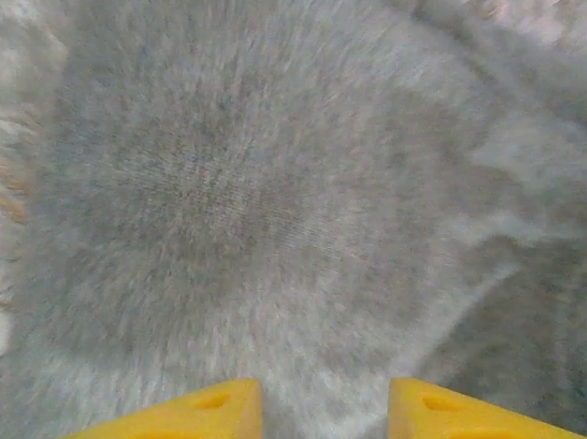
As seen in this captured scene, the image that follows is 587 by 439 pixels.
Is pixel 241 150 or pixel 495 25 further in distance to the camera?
pixel 495 25

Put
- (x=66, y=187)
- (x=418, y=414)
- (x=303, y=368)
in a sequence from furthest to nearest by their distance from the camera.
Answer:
(x=303, y=368) > (x=66, y=187) > (x=418, y=414)

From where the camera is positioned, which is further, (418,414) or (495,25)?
(495,25)

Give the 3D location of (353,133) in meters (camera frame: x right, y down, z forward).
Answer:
(0.021, -0.030, 0.169)

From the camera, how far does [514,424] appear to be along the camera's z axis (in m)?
0.07

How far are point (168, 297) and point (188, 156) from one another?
44mm

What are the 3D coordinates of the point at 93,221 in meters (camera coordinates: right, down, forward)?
(-0.058, 0.001, 0.144)

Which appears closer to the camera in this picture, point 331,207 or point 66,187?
point 66,187

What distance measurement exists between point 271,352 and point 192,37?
103 mm

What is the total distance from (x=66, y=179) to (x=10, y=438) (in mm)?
76

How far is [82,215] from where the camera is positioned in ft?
0.47

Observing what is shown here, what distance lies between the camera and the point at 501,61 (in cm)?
19.4

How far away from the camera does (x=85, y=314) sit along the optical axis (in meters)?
0.15

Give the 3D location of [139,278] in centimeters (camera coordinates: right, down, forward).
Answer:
(-4.7, 1.8, 15.0)

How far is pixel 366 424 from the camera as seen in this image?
0.17m

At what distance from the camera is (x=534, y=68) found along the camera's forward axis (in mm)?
202

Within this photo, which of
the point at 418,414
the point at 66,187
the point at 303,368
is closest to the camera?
the point at 418,414

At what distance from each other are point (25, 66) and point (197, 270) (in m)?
0.07

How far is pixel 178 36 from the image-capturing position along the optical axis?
0.15 metres

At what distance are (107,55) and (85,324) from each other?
0.08 m

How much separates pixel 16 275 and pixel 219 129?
71 millimetres

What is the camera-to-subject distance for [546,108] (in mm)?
206

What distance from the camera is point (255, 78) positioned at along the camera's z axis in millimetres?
156
